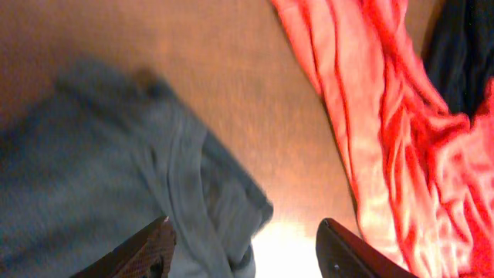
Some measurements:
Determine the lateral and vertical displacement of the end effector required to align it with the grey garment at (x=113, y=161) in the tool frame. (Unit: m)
0.104 m to the left / 0.027 m down

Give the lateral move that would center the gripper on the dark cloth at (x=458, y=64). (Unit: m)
0.285 m to the right

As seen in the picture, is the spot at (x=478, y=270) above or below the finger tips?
below

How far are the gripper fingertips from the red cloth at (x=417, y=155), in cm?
29.0 cm

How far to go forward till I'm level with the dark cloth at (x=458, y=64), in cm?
27.3 cm

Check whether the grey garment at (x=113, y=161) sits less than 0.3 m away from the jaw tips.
yes

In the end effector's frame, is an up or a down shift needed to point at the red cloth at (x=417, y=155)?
down

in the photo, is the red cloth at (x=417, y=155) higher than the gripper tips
yes

